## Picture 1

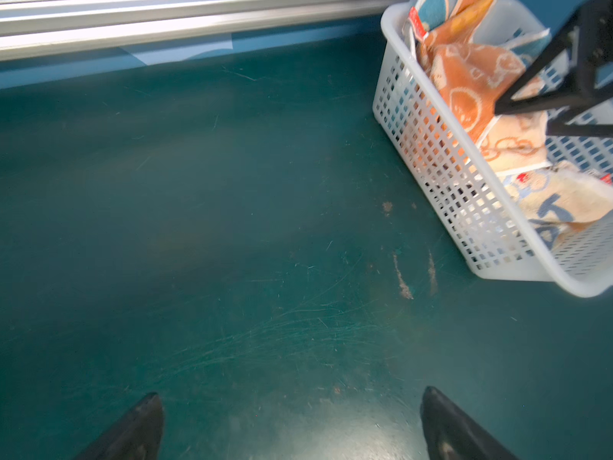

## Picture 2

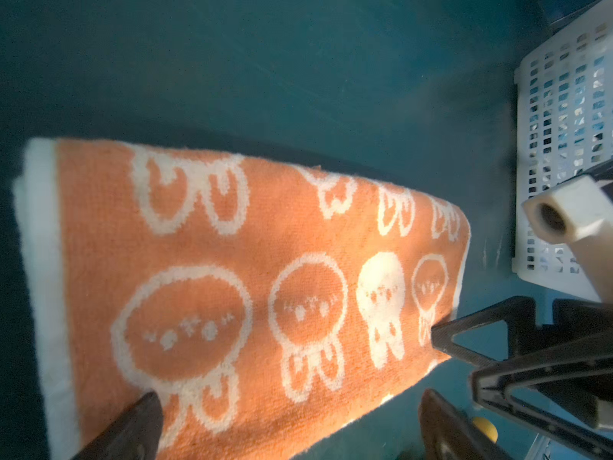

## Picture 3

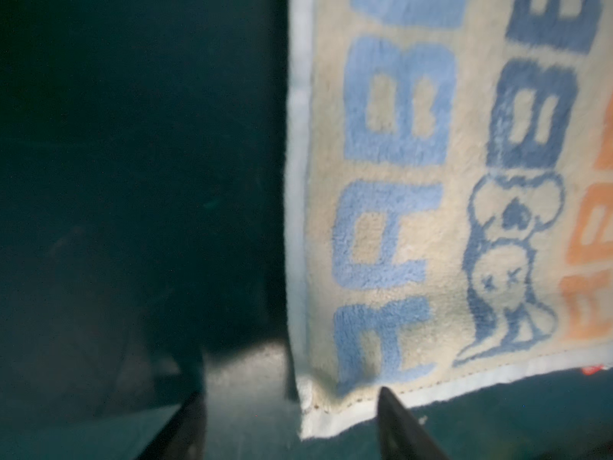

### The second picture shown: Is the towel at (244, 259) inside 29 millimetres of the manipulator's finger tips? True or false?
False

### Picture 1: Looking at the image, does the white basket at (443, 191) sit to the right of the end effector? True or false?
True

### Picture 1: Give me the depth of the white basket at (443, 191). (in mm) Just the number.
310

